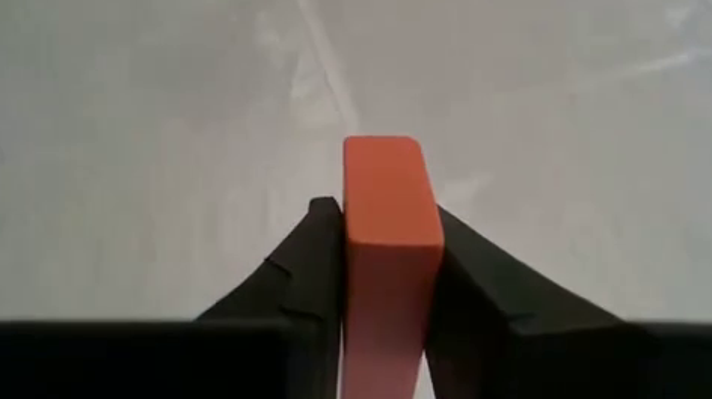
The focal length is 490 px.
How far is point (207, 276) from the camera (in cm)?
22.4
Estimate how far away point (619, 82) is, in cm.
29.3
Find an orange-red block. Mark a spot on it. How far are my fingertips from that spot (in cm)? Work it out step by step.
Where the fingertips would meet: pixel (374, 230), depth: about 10.9 cm
Orange-red block: pixel (395, 243), depth: about 7.6 cm
Forward = object depth - fingertip depth = 7.6 - 10.9 = -3.3 cm
Right of the fingertips: about 0.0 cm
Down from the fingertips: about -0.4 cm
Total distance = sqrt(forward^2 + right^2 + down^2) = sqrt((-3.3)^2 + 0.0^2 + (-0.4)^2) = 3.3 cm
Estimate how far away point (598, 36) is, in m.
0.31
